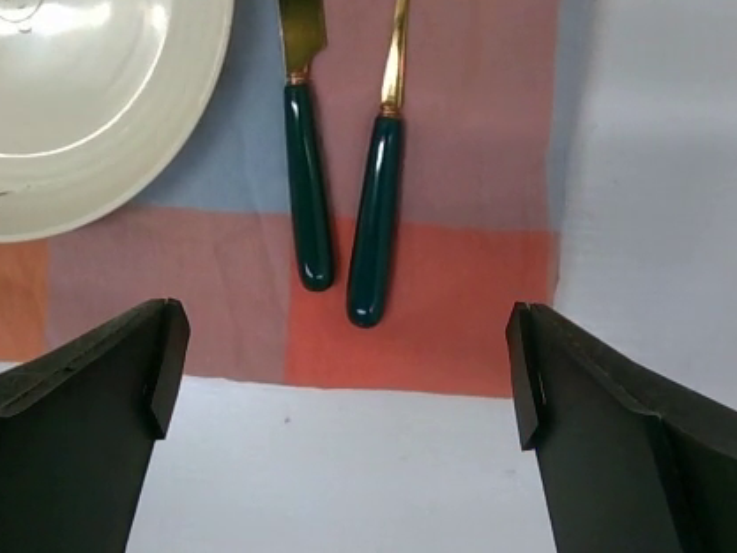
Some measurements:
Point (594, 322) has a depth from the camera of 28.2 cm.
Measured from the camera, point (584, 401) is 10.7 cm away.
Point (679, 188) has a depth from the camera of 26.3 cm.
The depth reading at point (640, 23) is 24.6 cm.
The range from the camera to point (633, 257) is 27.3 cm.
